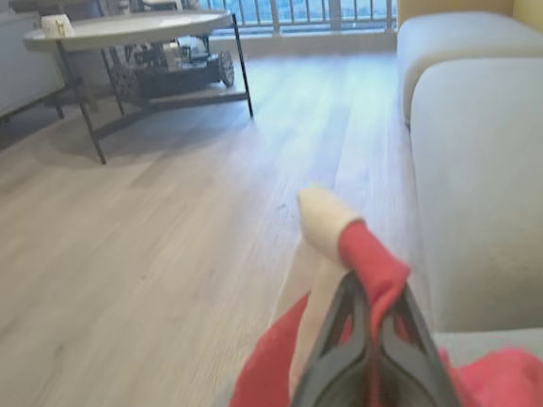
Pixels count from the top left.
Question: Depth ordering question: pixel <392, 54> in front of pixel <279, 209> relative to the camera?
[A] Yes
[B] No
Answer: B

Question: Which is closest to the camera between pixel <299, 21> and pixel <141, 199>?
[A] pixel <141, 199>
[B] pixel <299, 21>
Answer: A

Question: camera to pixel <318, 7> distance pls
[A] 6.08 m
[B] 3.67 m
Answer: B

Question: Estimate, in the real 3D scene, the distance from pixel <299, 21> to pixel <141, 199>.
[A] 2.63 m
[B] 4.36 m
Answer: A

